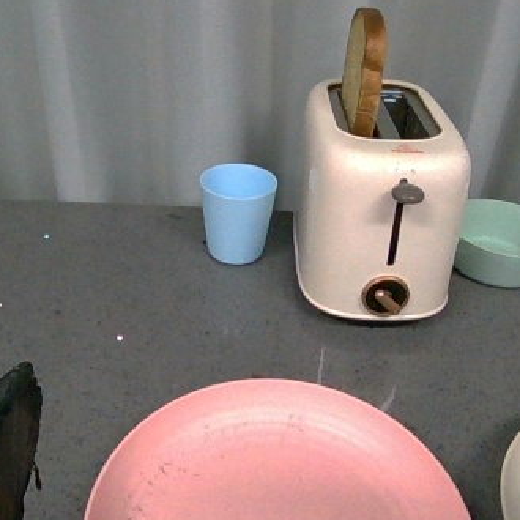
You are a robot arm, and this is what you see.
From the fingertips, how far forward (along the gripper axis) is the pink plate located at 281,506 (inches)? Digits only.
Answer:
7.4
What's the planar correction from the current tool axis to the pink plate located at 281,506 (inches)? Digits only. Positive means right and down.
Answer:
[0.7, 10.6]
